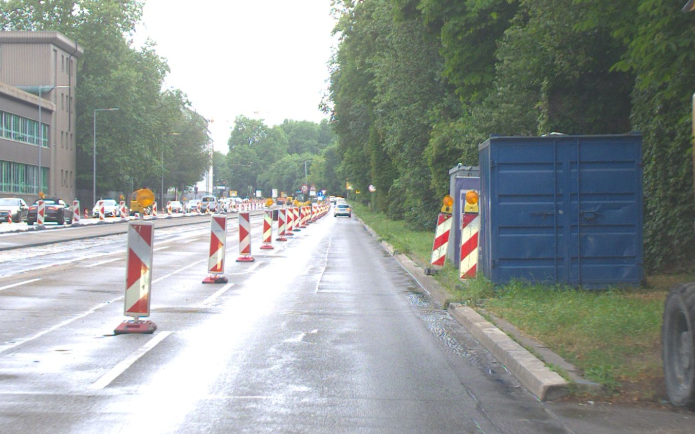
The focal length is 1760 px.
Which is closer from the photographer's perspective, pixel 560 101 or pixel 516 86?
pixel 560 101

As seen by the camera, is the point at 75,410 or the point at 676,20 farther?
the point at 676,20

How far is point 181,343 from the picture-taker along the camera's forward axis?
18779mm

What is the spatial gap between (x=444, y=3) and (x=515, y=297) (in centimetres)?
2066

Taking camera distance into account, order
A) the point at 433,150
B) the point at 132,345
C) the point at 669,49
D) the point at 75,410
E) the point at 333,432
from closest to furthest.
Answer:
the point at 333,432
the point at 75,410
the point at 132,345
the point at 669,49
the point at 433,150

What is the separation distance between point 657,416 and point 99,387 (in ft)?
15.0

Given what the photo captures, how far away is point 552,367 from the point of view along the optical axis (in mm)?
15515

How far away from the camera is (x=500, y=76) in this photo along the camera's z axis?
153ft

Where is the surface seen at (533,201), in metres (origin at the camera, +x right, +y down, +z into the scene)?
(2.85, -0.23, 26.92)

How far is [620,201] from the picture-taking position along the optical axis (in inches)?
1060

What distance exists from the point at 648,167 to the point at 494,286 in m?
2.98

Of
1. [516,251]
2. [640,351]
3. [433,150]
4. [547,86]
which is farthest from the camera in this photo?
[433,150]

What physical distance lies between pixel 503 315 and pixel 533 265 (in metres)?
4.26

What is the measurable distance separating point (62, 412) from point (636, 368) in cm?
542

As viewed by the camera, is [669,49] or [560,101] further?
[560,101]

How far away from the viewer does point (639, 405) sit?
1376cm

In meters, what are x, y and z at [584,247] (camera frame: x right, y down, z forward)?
(3.64, 0.46, 26.98)

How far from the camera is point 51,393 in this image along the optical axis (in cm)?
1390

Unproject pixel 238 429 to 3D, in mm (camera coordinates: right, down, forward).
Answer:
(-738, 1430, 11933)

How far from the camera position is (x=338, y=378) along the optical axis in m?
15.6

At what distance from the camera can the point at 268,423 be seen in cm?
1231

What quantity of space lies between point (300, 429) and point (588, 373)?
3939 mm

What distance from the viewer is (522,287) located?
26.8 metres
